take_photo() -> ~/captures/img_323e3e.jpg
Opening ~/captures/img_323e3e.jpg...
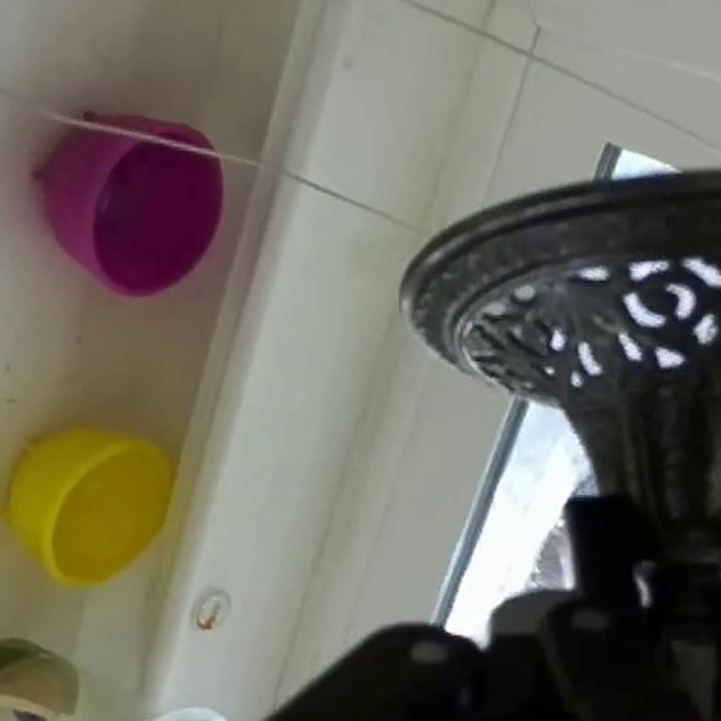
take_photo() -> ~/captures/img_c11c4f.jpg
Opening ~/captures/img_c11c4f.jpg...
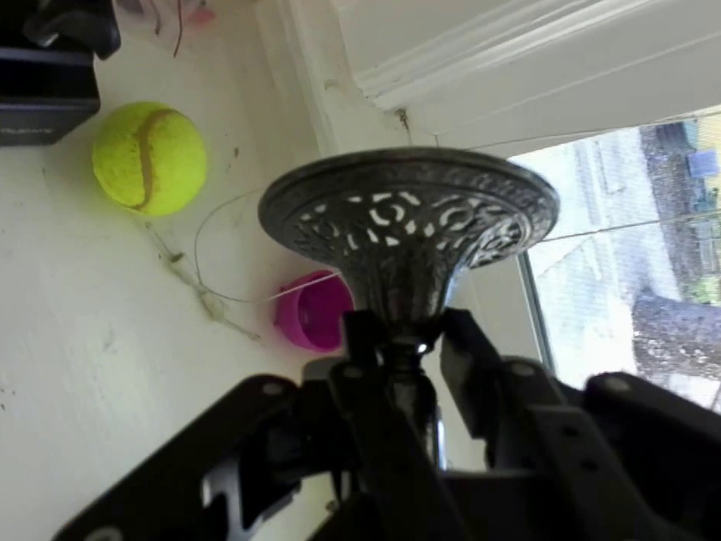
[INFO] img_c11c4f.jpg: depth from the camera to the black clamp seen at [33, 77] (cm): 24.5
